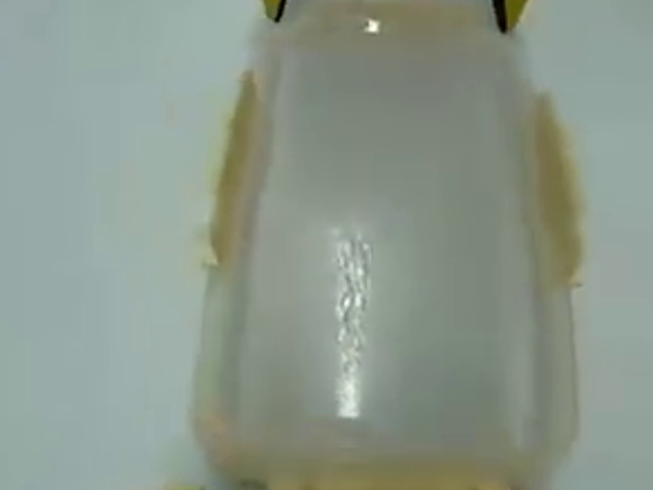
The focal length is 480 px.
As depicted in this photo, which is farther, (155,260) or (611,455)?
(155,260)

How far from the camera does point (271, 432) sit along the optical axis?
0.410ft

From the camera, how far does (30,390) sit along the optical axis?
13.3 centimetres

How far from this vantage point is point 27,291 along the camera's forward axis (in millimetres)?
148

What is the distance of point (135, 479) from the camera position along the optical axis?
121mm

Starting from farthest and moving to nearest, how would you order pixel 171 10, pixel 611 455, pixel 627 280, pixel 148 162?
1. pixel 171 10
2. pixel 148 162
3. pixel 627 280
4. pixel 611 455

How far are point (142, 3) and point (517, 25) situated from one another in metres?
0.188

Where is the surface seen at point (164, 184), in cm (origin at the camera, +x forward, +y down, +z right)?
(16.2, -2.2, -5.8)

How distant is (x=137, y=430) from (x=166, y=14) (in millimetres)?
188

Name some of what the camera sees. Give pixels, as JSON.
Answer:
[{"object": "clear plastic container", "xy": [387, 274]}]

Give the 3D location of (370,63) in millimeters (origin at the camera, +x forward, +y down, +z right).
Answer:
(181, -73, 17)

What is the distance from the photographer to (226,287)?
0.145 meters

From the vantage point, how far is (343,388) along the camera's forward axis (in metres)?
0.130

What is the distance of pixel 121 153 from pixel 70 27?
0.366 feet

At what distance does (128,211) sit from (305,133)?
0.227 ft

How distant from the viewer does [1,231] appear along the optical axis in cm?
16.0

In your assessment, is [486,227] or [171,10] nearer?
[486,227]

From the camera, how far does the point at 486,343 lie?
0.437 ft
